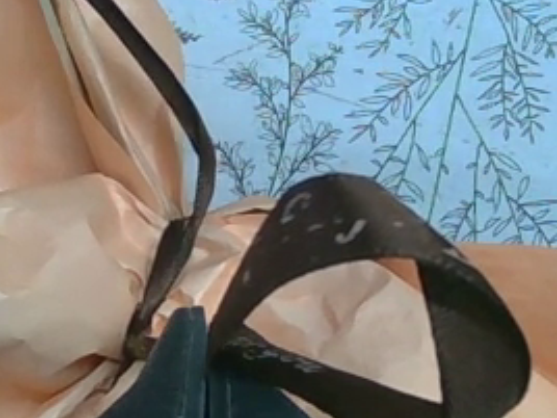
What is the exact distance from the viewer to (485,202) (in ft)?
0.787

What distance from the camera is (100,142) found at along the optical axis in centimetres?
20.8

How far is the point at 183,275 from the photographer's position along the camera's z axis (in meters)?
0.194

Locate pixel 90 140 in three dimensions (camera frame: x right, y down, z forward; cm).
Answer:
(-4.5, -1.6, 20.9)

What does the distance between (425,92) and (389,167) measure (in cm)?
2.6

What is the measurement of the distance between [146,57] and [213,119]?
0.173ft

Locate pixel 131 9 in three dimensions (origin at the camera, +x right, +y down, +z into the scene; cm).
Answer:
(-3.6, -4.8, 21.6)

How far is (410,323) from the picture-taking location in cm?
17.3

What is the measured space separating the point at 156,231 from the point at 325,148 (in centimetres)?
7.0

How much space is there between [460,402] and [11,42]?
154 mm

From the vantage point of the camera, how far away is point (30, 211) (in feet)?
0.591

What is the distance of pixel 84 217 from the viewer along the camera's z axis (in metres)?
0.186

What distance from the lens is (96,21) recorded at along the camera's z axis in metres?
0.208

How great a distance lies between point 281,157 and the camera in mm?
253

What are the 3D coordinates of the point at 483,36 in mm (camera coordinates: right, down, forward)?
(58, -49, 261)

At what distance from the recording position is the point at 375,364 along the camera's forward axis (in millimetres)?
166
